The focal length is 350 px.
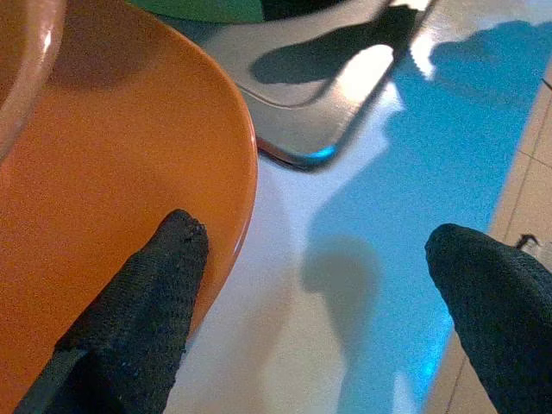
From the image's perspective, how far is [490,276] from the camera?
0.074 m

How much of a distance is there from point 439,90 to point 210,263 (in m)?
0.149

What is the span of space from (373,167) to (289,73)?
60 mm

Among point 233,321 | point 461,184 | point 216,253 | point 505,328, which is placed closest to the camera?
point 505,328

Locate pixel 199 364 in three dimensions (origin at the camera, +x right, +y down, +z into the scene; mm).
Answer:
(-27, 52, 117)

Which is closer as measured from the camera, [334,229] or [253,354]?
[253,354]

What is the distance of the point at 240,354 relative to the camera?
0.395 feet

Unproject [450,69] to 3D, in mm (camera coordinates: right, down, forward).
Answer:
(90, -74, 186)

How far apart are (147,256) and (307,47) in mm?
142

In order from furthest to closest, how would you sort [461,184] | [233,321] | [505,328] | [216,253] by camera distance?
[461,184] → [233,321] → [216,253] → [505,328]

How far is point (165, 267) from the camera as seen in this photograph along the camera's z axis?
0.239 feet

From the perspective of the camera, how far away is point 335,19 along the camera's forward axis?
18.6 centimetres

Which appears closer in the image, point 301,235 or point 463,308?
point 463,308

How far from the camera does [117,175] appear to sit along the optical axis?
12.2 cm

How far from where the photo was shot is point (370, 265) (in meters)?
0.139

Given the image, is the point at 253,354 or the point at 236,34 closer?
the point at 253,354

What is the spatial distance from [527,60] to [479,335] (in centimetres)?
19.0

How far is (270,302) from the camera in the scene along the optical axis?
0.128 m

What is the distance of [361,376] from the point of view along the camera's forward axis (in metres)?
0.122

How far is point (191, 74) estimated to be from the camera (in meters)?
0.130

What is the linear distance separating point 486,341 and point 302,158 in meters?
0.095

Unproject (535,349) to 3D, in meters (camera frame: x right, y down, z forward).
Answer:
(0.044, 0.025, 0.061)
